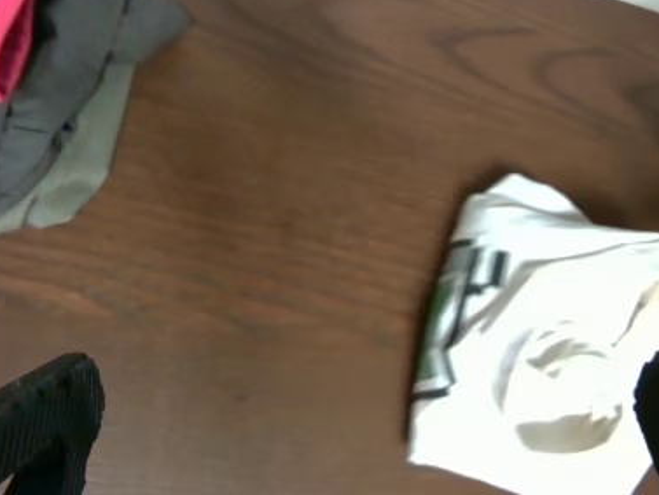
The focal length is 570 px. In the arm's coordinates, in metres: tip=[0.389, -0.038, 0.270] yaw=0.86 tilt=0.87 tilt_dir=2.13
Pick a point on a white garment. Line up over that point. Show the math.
White garment: pixel (568, 294)
Where the gripper would land: (217, 388)
Gap right in the picture ~ 0.209 m
Gap up in the picture ~ 0.060 m
Picture right, in the arm's axes = (cos(yaw), sin(yaw)) = (cos(0.86), sin(0.86)) = (0.652, 0.758)
Picture up, in the arm's axes = (-sin(yaw), cos(yaw)) = (-0.758, 0.652)
Move = gap right * picture right + gap up * picture up = 0.209 * (0.652, 0.758) + 0.060 * (-0.758, 0.652) = (0.091, 0.198) m
New position = tip + move = (0.389, -0.038) + (0.091, 0.198) = (0.480, 0.160) m
Distance to move = sqrt(0.091**2 + 0.198**2) = 0.218 m
Already lined up (within 0.02 m)? 0.218 >= 0.02, so no
